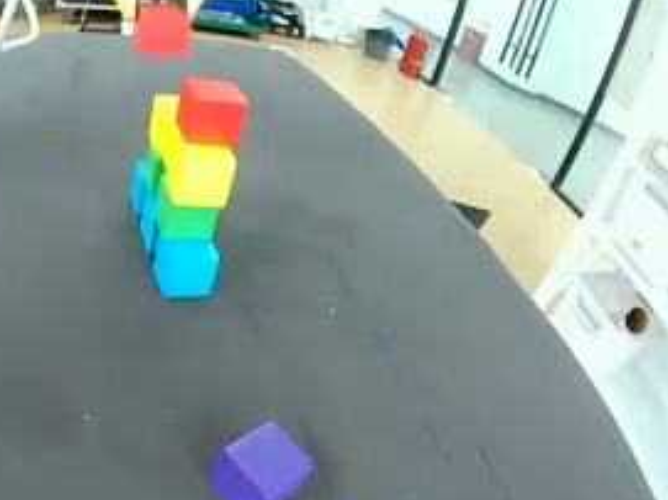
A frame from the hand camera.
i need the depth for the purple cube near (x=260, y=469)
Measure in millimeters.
199 mm
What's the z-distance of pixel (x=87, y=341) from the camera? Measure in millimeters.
251 mm
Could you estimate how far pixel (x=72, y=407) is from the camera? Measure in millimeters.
216 mm
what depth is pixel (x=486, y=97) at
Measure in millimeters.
4148 mm
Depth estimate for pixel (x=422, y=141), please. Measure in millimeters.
3147 mm
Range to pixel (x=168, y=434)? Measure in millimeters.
226 mm
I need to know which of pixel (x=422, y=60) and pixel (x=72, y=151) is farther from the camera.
Pixel (x=422, y=60)
